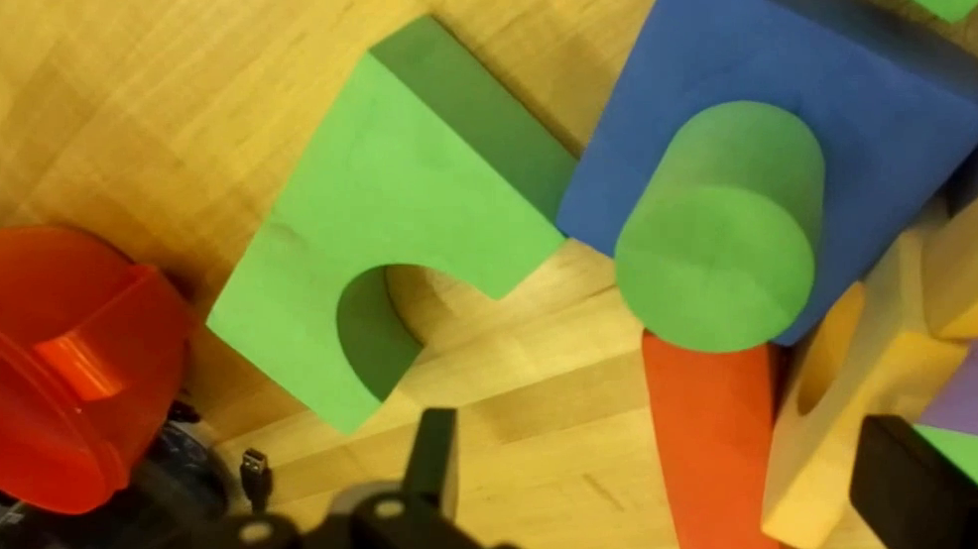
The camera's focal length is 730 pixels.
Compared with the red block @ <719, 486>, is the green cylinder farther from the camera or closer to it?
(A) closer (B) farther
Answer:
(A) closer
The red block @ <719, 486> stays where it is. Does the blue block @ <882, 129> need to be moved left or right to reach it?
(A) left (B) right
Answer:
(A) left
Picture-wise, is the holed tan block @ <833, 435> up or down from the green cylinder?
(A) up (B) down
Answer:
(B) down
